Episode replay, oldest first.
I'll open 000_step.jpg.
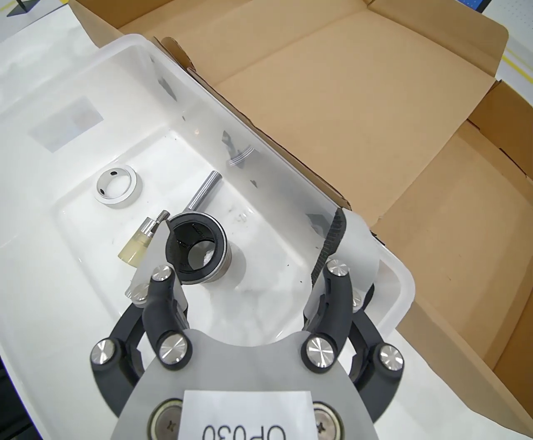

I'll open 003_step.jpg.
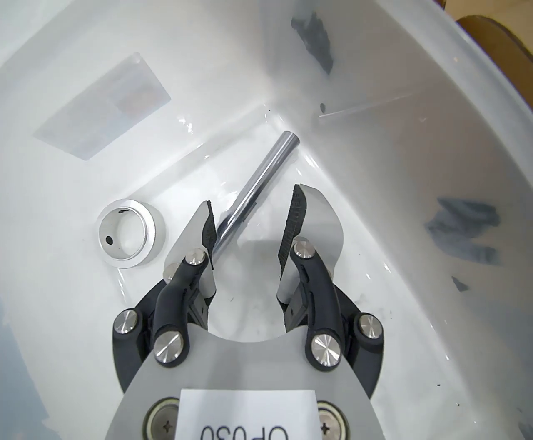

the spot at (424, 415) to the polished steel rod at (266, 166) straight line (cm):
18.5
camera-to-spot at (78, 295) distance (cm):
15.0
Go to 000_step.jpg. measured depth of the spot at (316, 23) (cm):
24.8
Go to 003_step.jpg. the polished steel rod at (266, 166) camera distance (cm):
13.5
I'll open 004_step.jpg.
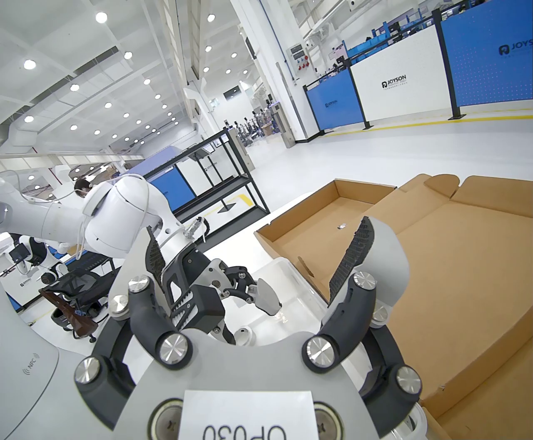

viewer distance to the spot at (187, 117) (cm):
561.8
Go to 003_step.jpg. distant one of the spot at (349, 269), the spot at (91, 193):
spot at (91, 193)
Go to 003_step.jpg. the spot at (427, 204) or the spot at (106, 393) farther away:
spot at (106, 393)
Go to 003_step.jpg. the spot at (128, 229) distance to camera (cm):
14.7
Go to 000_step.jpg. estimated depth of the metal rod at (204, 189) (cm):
22.6
